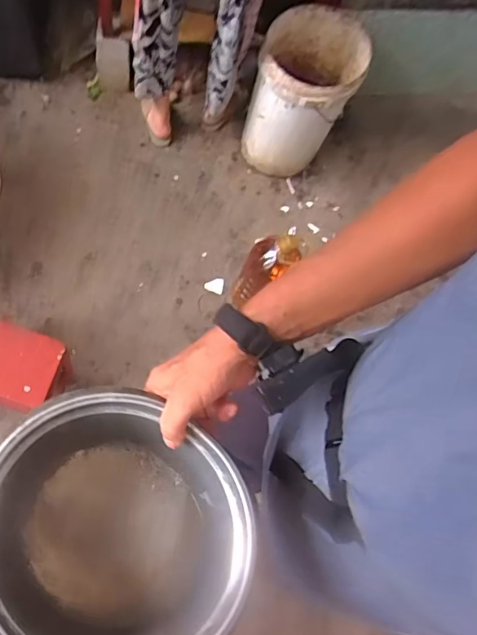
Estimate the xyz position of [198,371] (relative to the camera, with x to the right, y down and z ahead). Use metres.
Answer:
(-0.041, 0.055, 0.420)

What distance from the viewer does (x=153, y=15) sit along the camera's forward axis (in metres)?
1.51

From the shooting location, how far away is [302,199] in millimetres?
1922

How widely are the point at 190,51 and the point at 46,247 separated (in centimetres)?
85.7

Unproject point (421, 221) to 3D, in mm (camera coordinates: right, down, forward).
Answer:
(130, -61, 434)

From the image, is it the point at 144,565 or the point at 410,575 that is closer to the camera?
the point at 410,575

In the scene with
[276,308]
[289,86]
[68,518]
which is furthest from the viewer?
[289,86]

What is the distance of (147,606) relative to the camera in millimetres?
473

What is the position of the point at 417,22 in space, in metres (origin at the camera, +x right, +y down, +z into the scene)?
(0.526, -0.913, 2.036)

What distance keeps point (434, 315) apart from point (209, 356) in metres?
0.17

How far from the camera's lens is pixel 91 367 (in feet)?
4.82

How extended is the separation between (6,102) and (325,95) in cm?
109.2

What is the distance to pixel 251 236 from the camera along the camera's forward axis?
182.4 centimetres

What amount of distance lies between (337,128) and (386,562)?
1.87m

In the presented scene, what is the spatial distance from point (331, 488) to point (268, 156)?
5.333 ft

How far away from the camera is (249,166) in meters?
1.93

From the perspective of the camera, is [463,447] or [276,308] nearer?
[463,447]

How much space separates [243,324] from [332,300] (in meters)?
0.08

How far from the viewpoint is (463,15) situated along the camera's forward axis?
206.1 centimetres

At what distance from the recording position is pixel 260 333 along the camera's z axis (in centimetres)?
43.0

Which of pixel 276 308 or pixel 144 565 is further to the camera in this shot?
pixel 144 565

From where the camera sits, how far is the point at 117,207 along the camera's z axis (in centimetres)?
173.8

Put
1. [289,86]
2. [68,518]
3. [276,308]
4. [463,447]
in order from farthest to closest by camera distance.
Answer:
[289,86]
[68,518]
[276,308]
[463,447]
